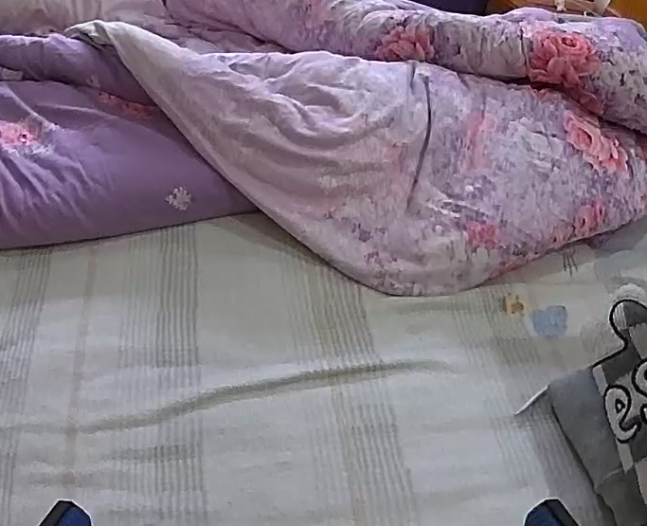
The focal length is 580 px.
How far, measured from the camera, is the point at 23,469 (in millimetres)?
577

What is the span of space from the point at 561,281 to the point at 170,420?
1.995ft

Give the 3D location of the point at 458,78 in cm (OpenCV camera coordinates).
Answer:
(23.3, -32.5, 96.2)

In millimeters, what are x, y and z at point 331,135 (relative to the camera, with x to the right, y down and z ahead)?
(12, -193, 862)

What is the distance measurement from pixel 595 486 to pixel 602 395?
11.0 cm

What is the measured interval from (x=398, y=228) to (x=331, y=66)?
0.319m

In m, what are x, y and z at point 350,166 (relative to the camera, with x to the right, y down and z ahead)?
(0.039, -0.144, 0.859)

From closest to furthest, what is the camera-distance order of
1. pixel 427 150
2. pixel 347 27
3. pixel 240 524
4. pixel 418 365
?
pixel 240 524, pixel 418 365, pixel 427 150, pixel 347 27

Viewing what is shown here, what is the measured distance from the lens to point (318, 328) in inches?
29.97

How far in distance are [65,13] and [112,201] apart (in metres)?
0.629

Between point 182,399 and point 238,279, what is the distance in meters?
0.208

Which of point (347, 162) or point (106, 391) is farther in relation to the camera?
point (347, 162)

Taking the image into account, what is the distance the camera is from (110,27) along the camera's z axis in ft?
3.148

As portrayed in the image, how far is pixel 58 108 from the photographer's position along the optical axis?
3.082 ft

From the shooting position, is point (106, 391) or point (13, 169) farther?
point (13, 169)

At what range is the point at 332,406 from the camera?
26.70 inches

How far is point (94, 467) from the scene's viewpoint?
0.591 meters

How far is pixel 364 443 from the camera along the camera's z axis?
2.112 ft

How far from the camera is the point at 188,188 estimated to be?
0.853 meters

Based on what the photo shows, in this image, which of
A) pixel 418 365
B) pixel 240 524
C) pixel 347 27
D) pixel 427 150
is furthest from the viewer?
pixel 347 27

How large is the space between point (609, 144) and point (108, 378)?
83.6cm

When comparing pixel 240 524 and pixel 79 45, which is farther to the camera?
pixel 79 45

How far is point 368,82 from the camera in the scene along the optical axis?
93.1 centimetres
